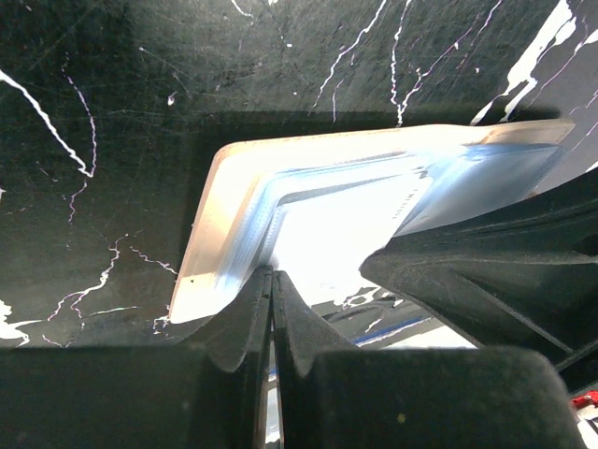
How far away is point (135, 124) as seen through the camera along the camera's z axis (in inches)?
3.40

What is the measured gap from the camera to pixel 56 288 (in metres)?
0.12

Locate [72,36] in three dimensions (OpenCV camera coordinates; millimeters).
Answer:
(-39, -32, 67)

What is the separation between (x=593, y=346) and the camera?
140 millimetres

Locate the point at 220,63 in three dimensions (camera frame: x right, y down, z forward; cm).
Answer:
(-1.7, -3.4, 8.4)

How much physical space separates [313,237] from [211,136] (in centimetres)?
5.6

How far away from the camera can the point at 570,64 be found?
0.14 m

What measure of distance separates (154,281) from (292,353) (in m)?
0.09

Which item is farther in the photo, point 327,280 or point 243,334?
point 327,280

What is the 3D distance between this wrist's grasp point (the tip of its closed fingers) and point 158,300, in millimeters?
44

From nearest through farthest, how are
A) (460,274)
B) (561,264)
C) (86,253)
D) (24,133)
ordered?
1. (24,133)
2. (86,253)
3. (561,264)
4. (460,274)

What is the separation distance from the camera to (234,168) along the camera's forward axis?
0.338 ft

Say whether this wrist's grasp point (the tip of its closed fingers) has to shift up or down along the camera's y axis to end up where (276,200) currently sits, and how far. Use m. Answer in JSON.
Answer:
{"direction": "up", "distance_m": 0.026}

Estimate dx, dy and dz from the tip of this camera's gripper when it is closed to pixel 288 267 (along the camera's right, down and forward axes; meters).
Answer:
(0.007, -0.003, 0.002)

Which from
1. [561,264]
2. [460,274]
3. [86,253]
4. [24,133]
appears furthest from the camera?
[460,274]

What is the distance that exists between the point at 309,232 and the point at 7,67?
94 mm

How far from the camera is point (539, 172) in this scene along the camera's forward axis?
0.607 ft

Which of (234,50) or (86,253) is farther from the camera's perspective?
(86,253)

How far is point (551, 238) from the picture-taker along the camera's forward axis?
0.451ft

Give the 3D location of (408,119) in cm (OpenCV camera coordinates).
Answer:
(3.4, -3.3, 12.8)

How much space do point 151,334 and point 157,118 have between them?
116mm

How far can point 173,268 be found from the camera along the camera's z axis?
138 millimetres

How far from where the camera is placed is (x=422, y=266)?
16.1 cm

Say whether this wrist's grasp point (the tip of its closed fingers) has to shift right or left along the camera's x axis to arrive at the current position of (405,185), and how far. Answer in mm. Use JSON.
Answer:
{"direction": "right", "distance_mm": 47}

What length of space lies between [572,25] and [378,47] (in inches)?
2.81

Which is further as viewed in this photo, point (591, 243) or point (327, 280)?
point (327, 280)

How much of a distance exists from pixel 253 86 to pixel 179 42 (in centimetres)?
2.1
